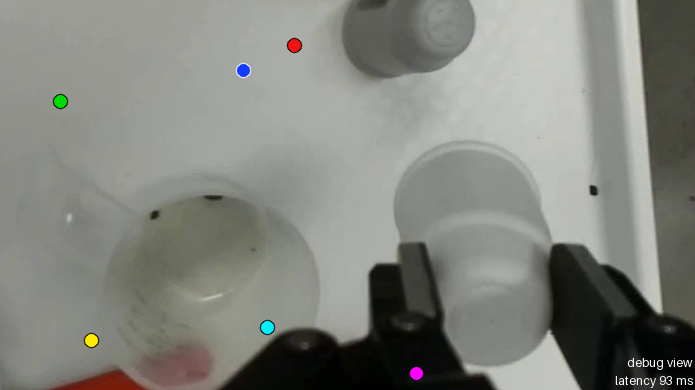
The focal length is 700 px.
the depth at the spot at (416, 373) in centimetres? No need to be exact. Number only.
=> 11
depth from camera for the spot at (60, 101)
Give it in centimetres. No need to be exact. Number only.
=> 32
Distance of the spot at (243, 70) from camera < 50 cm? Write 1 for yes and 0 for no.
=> 1
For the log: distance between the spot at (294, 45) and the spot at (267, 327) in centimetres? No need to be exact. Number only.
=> 14
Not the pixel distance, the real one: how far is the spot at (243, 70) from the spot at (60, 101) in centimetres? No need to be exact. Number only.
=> 8
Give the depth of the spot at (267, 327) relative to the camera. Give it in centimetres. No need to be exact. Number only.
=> 36
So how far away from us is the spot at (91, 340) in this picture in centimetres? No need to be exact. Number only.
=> 34
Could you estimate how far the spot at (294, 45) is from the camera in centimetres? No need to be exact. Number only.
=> 34
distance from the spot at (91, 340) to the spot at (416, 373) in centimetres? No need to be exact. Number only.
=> 27
